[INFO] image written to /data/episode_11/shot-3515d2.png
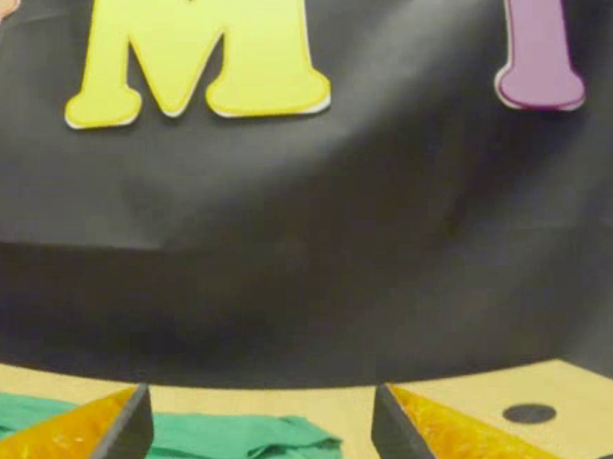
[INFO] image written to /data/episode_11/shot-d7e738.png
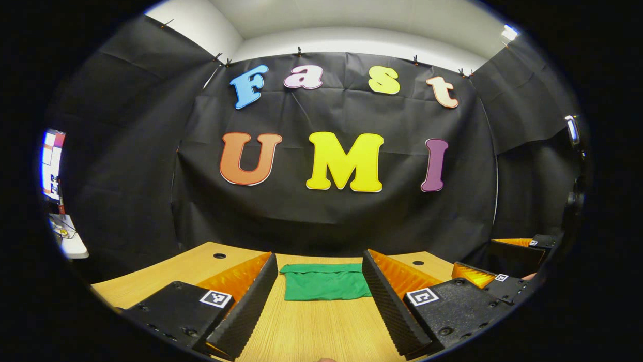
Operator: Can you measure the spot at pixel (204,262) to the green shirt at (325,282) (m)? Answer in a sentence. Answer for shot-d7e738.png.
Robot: The Euclidean distance from the spot at pixel (204,262) to the green shirt at (325,282) measures 0.444 m.
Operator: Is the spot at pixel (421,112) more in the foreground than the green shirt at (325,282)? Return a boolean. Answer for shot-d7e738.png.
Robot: False
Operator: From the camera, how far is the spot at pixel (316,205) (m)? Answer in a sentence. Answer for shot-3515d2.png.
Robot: In camera coordinates, the spot at pixel (316,205) has a depth of 0.510 m.
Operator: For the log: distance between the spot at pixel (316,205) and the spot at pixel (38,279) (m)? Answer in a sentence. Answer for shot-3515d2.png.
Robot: The distance from the spot at pixel (316,205) to the spot at pixel (38,279) is 0.377 m.
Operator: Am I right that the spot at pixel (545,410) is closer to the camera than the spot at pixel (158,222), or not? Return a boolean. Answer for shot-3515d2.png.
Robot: True
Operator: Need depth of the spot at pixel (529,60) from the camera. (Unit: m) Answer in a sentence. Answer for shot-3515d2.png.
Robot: The range from the camera to the spot at pixel (529,60) is 0.484 m.
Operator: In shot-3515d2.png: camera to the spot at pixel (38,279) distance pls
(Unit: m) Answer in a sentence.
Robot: Measured from the camera, the spot at pixel (38,279) is 0.506 m away.
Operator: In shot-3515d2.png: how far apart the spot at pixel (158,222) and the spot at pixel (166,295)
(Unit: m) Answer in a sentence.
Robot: Measured point to point, the spot at pixel (158,222) and the spot at pixel (166,295) are 0.101 m apart.
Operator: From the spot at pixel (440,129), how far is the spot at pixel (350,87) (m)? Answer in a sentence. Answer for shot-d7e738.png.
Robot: The vector from the spot at pixel (440,129) to the spot at pixel (350,87) has a length of 0.525 m.
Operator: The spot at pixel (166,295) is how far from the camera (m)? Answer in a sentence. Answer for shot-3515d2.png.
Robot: The estimated depth of the spot at pixel (166,295) from the camera is 0.517 m.
